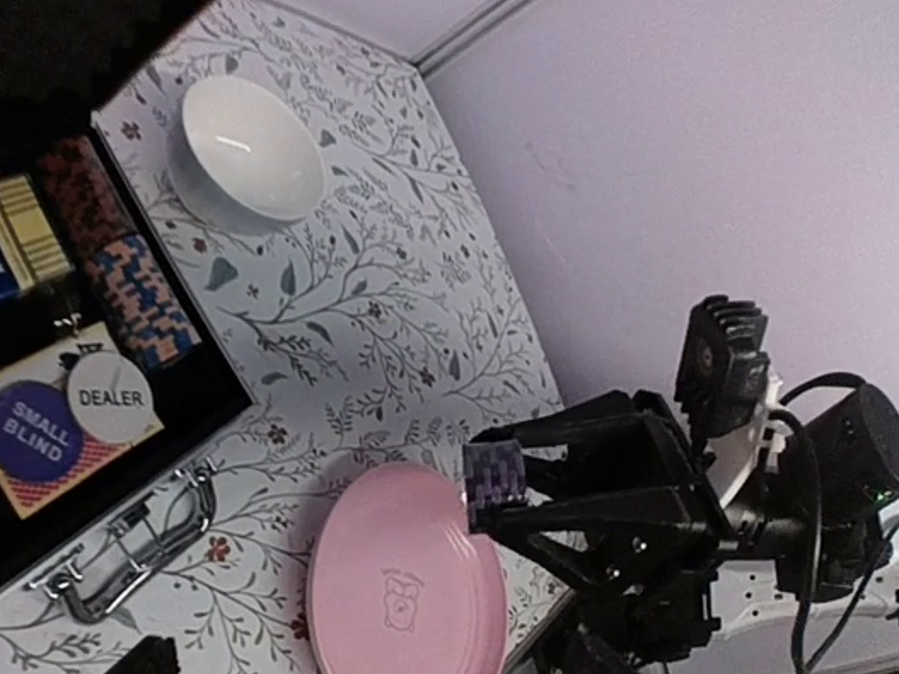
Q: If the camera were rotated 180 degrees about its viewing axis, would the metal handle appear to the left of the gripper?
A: no
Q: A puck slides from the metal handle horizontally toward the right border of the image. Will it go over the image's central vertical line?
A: yes
